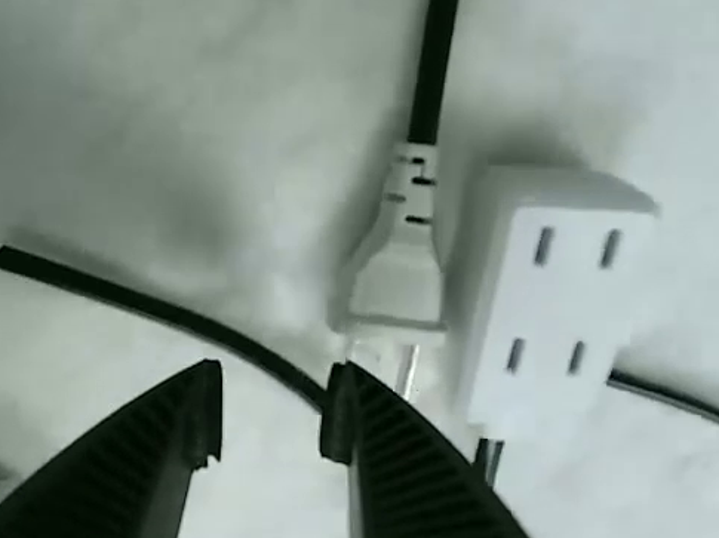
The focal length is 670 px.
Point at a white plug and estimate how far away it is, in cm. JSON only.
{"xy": [552, 240], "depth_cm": 12.6}
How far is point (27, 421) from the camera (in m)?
0.16
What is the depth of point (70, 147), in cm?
13.5
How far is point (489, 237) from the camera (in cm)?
13.1
